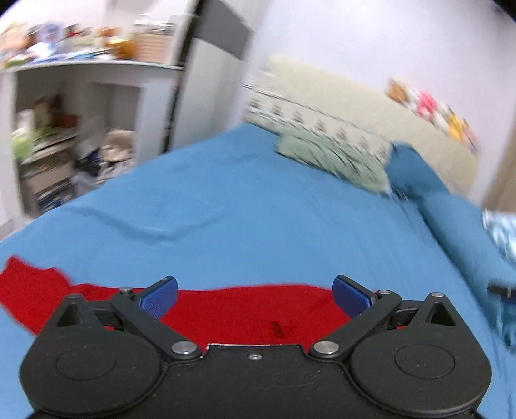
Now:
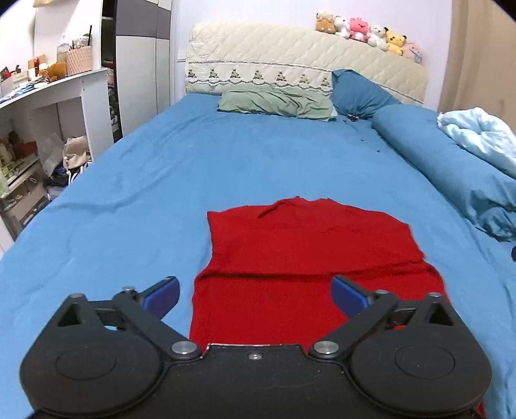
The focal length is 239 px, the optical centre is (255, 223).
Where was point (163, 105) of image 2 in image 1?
[220, 127]
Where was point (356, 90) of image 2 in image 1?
[411, 168]
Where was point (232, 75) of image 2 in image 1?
[294, 117]
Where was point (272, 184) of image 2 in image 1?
[329, 261]
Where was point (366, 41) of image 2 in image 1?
[431, 119]
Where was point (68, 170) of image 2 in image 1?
[103, 161]
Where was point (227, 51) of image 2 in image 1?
[296, 91]
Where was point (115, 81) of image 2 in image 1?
[179, 84]
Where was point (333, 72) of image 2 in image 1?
[393, 143]
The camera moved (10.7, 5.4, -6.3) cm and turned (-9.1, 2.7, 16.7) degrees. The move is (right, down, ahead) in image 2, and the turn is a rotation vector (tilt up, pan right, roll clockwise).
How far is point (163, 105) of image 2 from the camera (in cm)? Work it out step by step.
Same point in image 1: (220, 127)
Lens distortion: too large to triangulate
Depth by eye ≈ 142.8 cm
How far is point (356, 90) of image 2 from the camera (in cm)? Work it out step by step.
Same point in image 1: (411, 168)
Lens distortion: too large to triangulate
Depth by eye ≈ 124.2 cm
